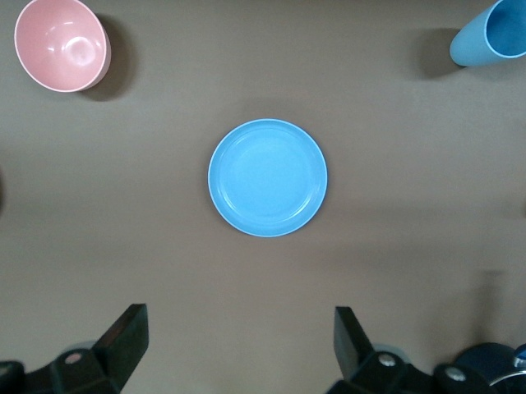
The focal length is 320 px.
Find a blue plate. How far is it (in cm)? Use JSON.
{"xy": [267, 171], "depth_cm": 54.6}
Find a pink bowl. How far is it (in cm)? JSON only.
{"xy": [62, 47], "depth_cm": 50.4}
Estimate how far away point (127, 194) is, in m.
0.560
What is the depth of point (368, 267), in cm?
57.8
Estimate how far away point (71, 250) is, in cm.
58.0
